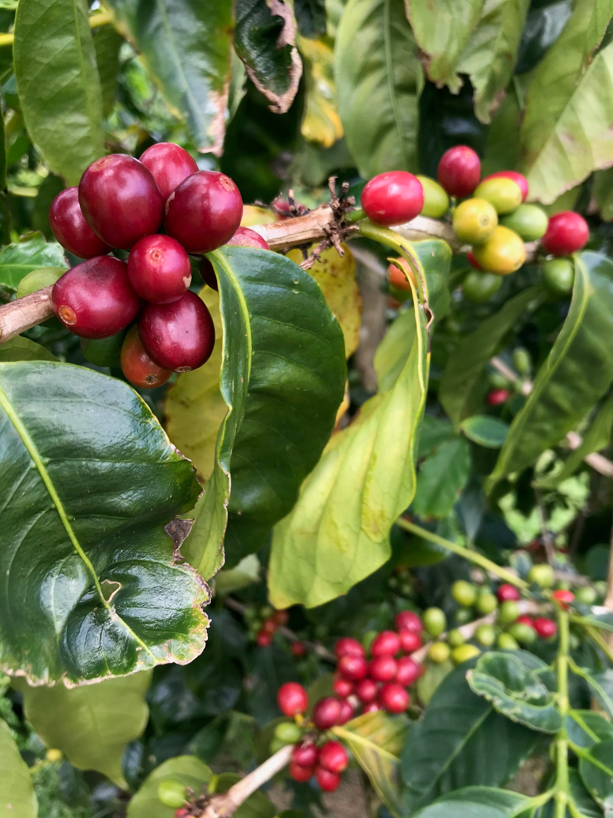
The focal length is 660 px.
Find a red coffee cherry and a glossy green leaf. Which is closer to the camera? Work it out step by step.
Red coffee cherry: pixel (120, 200), depth ≈ 10.6 cm
Glossy green leaf: pixel (356, 479), depth ≈ 15.3 cm
Comparison: 10.6 < 15.3
Closer: red coffee cherry
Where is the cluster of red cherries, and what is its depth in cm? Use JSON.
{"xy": [152, 255], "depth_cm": 10.6}
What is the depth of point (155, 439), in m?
0.11
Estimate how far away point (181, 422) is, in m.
0.16
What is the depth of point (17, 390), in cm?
10.7
